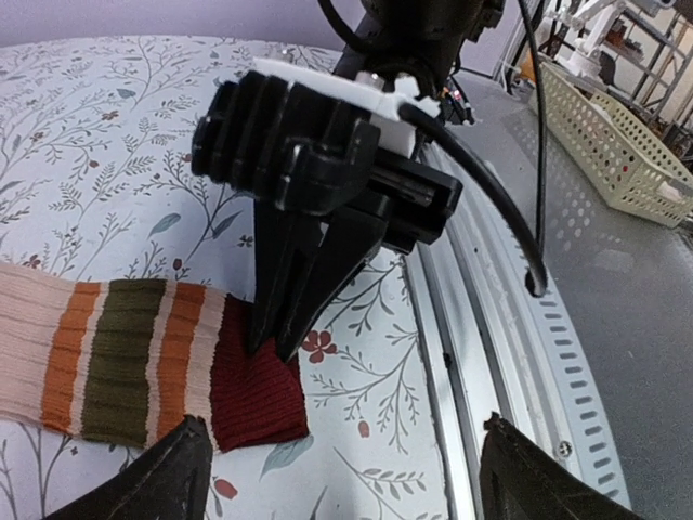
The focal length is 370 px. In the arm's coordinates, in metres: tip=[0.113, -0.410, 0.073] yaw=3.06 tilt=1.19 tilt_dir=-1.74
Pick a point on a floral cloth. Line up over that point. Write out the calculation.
Floral cloth: pixel (102, 199)
Where the gripper would land: (311, 474)
Error right in the image: about -0.159 m
Error up in the image: about 0.151 m
Image right, in the arm's axes = (cos(yaw), sin(yaw)) = (cos(3.06), sin(3.06)) = (-0.997, 0.082)
Image up, in the arm's axes = (-sin(yaw), cos(yaw)) = (-0.082, -0.997)
Move = error right * image right + error up * image up = -0.159 * (-0.997, 0.082) + 0.151 * (-0.082, -0.997) = (0.146, -0.164) m
Goal = tip + move = (0.113, -0.410) + (0.146, -0.164) = (0.259, -0.574) m
Distance to move = sqrt(0.146^2 + (-0.164)^2) = 0.220 m
Lined up before the move (within 0.02 m)? 0.220 >= 0.02, so no
